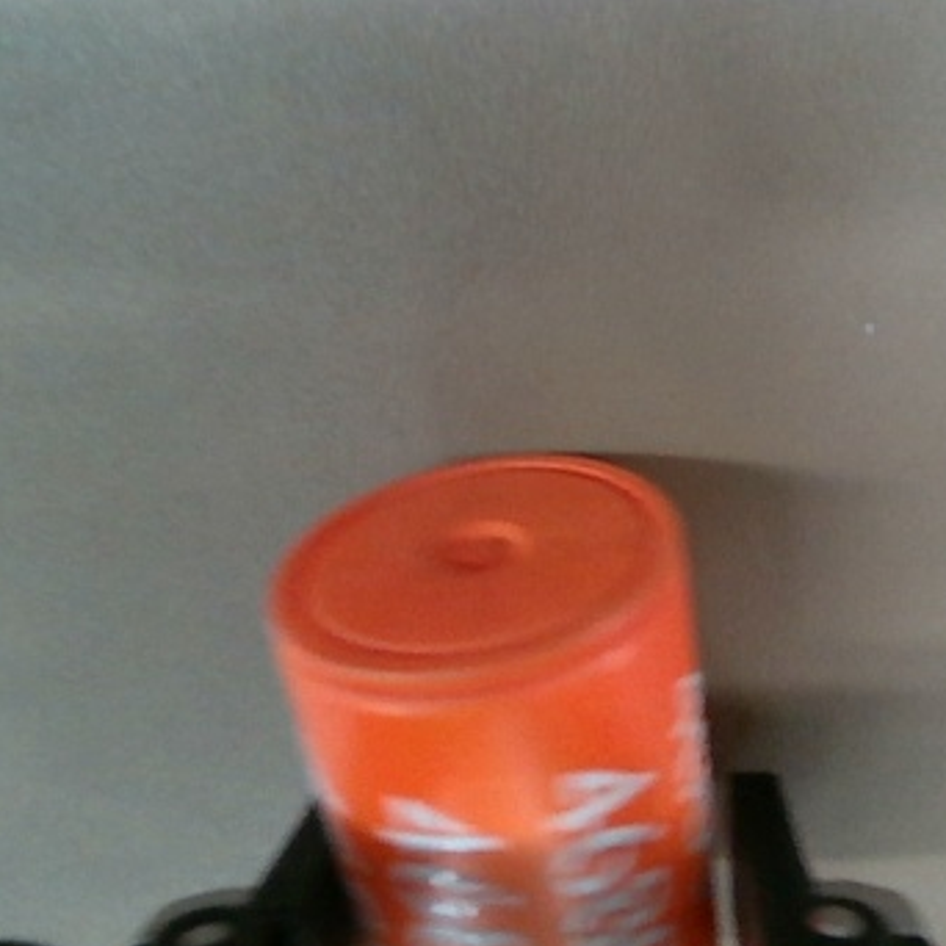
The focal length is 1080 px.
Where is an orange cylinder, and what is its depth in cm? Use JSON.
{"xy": [485, 645], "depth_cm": 10.7}
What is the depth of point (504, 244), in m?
0.127
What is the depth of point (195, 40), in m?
0.121
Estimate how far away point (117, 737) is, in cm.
16.9
